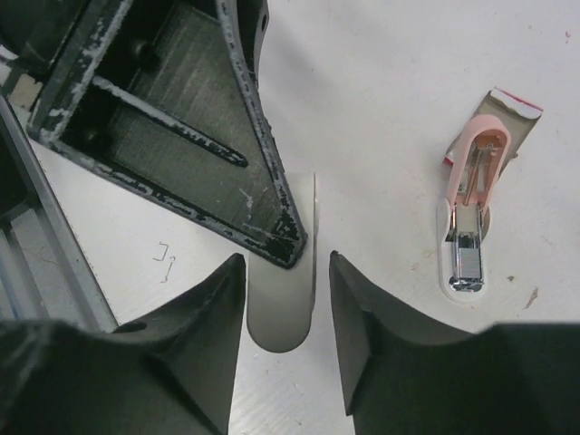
**Which is closest to the camera between the spot at 144,191 and the spot at 417,218?**
The spot at 144,191.

**How much distance separates the camera from the spot at 190,166?**
About 112mm.

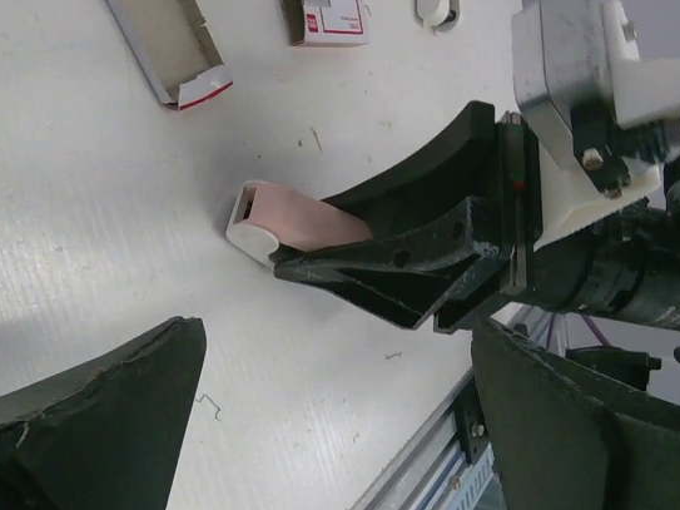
**Which is closest to the camera between the spot at 487,143 and the spot at 216,283?**
The spot at 487,143.

**How much distance separates the camera from the spot at 213,249?**
About 237mm.

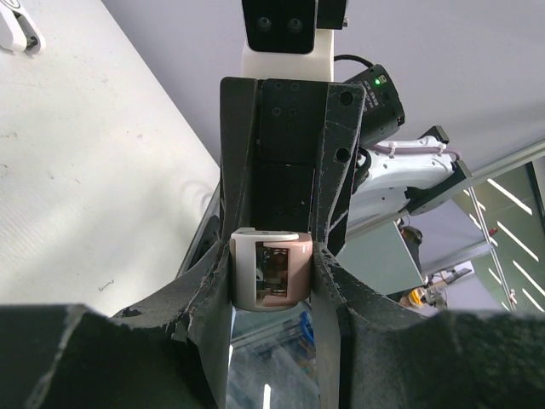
**Which is closest to the camera between the spot at 274,204 and the spot at 229,211?**
The spot at 229,211.

**How much distance separates the camera from the spot at 61,55?**
About 438mm.

